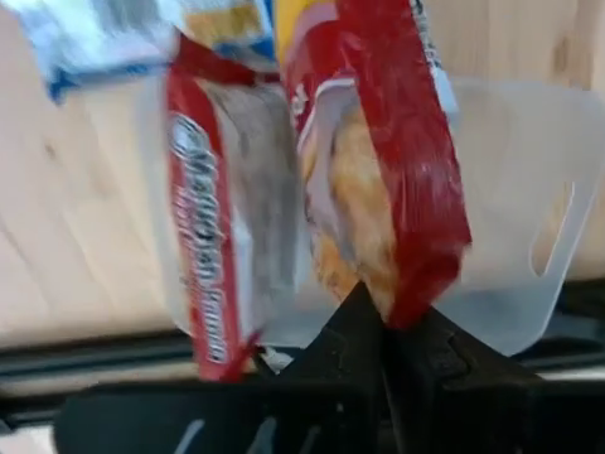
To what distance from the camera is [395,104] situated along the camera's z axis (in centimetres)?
8.2

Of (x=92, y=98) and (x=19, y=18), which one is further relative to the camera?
(x=92, y=98)

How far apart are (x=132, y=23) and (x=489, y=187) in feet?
0.700

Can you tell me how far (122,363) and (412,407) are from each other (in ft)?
0.985

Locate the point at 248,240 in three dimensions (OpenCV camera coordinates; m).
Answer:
(-0.021, 0.005, 0.167)

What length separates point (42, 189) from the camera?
0.909ft

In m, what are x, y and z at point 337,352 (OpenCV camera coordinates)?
(0.006, 0.020, 0.066)

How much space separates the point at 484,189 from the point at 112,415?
0.827 feet

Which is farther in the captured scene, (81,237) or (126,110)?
(81,237)

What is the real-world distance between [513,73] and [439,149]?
0.176m

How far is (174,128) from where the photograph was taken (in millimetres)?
144

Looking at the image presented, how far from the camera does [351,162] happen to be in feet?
0.295

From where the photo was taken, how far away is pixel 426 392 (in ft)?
0.205

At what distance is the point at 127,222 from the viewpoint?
0.283 metres

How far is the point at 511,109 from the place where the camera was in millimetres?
224

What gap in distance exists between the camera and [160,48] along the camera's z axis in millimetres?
201

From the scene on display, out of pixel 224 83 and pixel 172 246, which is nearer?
pixel 224 83

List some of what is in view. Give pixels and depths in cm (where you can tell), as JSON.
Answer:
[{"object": "red packet", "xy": [378, 151], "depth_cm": 8.2}, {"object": "clear bin", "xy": [530, 189]}]
